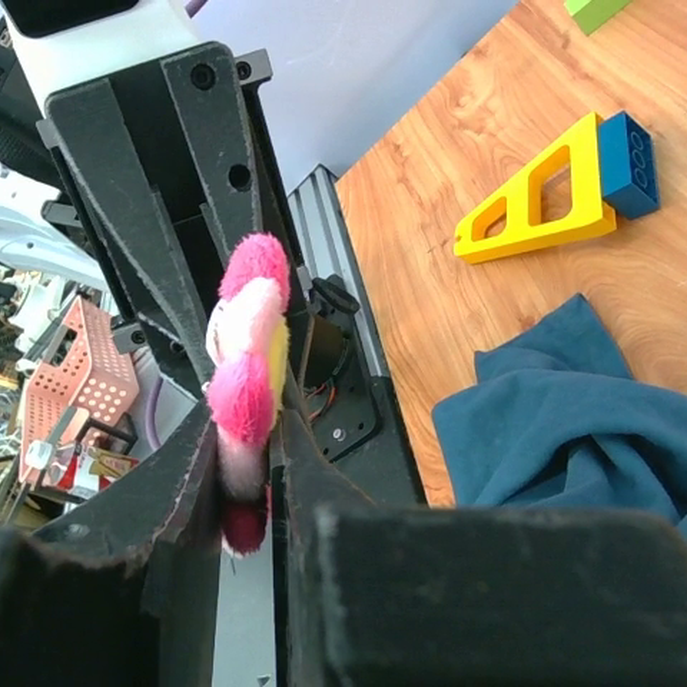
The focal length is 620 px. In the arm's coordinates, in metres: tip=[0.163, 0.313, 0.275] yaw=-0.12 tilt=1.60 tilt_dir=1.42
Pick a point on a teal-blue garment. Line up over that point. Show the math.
Teal-blue garment: at (564, 435)
Spot straight below the gripper: (679, 638)
Error right in the image ≈ 0.019 m, after correcting for the viewing angle (in raw pixels, the point is left of the landing spot)
Error up in the image ≈ 0.052 m
Image right, in the arm's axes = (cos(yaw), sin(yaw)) = (cos(-0.12), sin(-0.12)) = (0.993, -0.120)
Image up, in the arm's axes = (-sin(yaw), cos(yaw)) = (0.120, 0.993)
Move = error right * image right + error up * image up = 0.019 * (0.993, -0.120) + 0.052 * (0.120, 0.993) = (0.025, 0.049) m
Goal = tip + move = (0.163, 0.313) + (0.025, 0.049) = (0.188, 0.362) m
Length of the move = sqrt(0.025^2 + 0.049^2) = 0.055 m
Already lined up (within 0.02 m)? 0.055 >= 0.02, so no
